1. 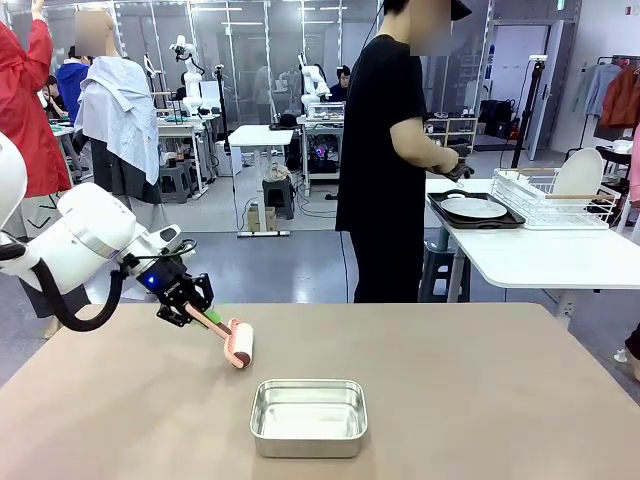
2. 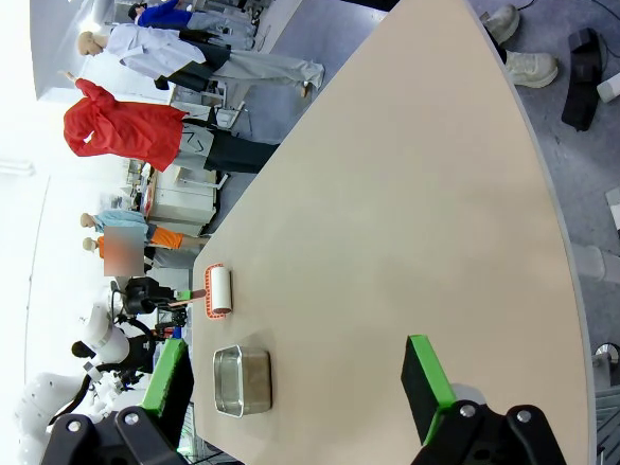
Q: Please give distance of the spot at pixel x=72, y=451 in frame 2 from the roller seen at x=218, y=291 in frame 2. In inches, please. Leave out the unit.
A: 31.1
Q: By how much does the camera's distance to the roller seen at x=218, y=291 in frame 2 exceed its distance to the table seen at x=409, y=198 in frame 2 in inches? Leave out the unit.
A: 18.4
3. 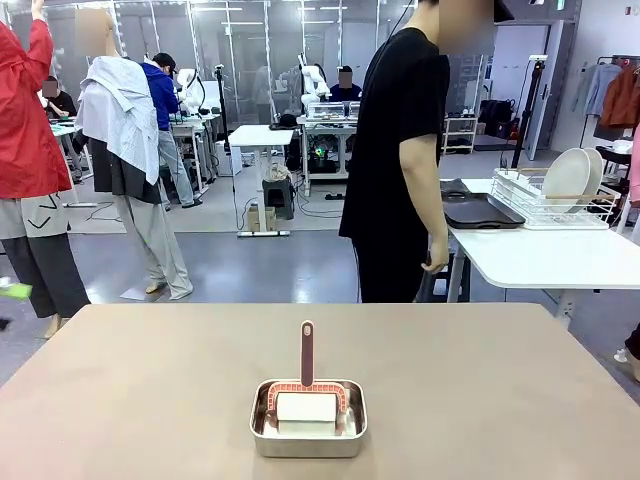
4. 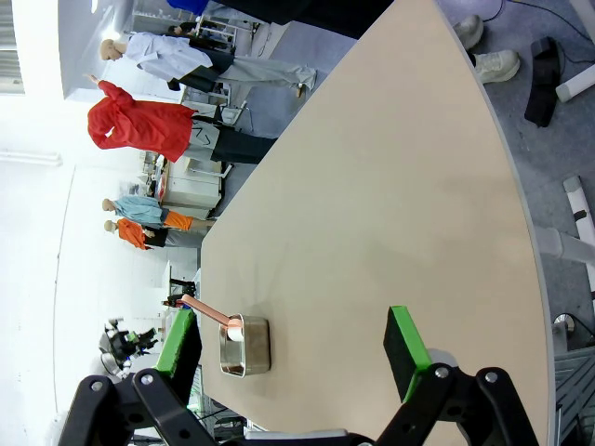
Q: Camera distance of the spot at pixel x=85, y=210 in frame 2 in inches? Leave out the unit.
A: 167.2
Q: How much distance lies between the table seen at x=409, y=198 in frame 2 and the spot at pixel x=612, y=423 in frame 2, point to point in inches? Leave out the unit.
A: 17.6
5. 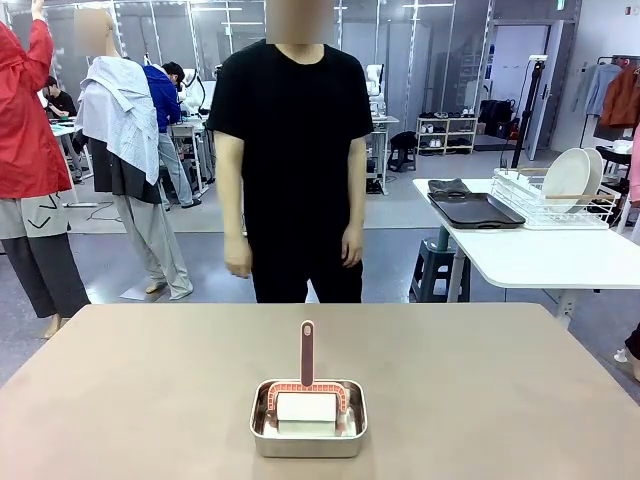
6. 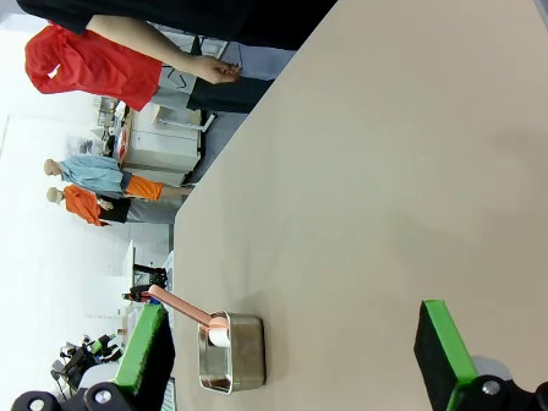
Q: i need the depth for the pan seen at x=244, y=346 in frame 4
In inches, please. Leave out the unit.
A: 23.0
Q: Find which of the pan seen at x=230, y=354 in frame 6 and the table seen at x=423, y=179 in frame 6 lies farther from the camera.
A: pan
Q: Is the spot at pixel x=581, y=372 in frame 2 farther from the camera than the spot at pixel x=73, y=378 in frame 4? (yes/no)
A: No.
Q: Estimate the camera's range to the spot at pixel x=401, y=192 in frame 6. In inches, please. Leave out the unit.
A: 15.2
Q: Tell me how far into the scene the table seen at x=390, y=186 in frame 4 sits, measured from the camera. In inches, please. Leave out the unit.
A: 14.7
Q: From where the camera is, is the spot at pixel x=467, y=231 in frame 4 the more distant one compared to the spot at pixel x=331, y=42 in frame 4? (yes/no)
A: No.
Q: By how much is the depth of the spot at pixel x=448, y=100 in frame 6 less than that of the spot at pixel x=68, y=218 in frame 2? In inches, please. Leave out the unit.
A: 148.0
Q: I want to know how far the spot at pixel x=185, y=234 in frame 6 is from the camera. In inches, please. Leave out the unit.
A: 46.4
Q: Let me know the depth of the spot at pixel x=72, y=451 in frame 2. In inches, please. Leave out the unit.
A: 2.8
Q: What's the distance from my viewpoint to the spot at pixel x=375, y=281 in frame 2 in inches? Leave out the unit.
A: 16.0
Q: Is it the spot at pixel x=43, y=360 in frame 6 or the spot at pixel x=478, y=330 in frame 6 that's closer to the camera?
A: spot at pixel x=478, y=330 in frame 6
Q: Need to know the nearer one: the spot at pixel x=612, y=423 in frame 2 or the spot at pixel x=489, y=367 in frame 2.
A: spot at pixel x=489, y=367 in frame 2
